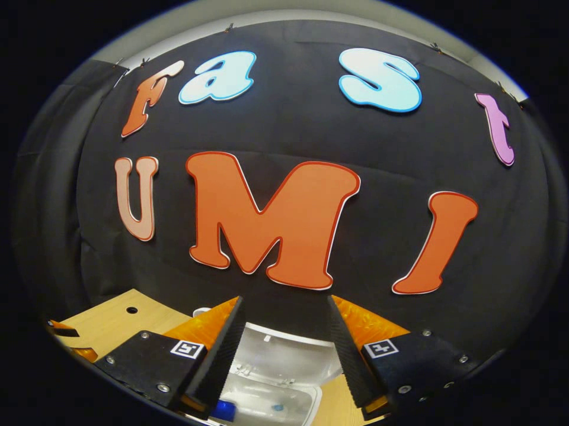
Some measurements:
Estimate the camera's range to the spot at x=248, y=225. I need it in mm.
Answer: Somewhere near 355 millimeters.
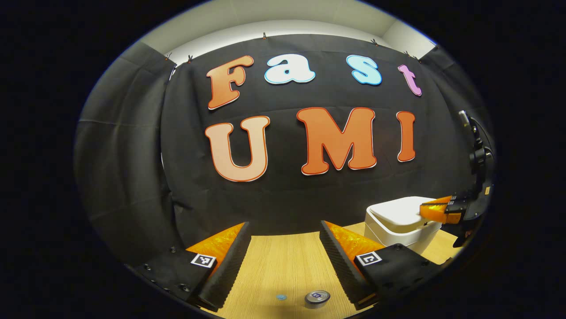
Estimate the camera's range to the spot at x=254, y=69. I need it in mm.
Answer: Somewhere near 514 millimeters.
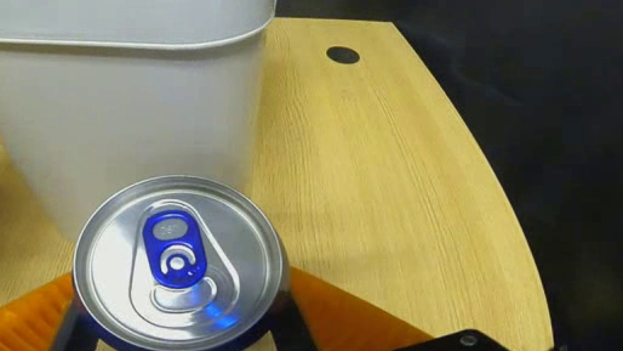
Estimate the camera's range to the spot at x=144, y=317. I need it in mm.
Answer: Somewhere near 104 millimeters.
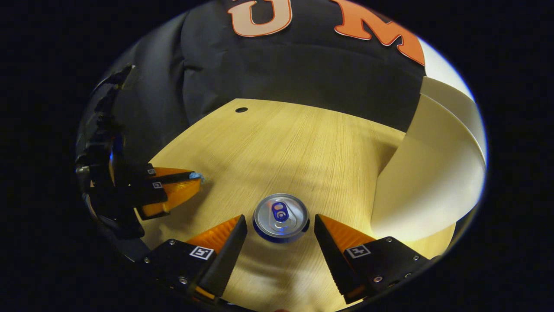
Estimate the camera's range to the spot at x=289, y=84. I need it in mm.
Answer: Somewhere near 472 millimeters.
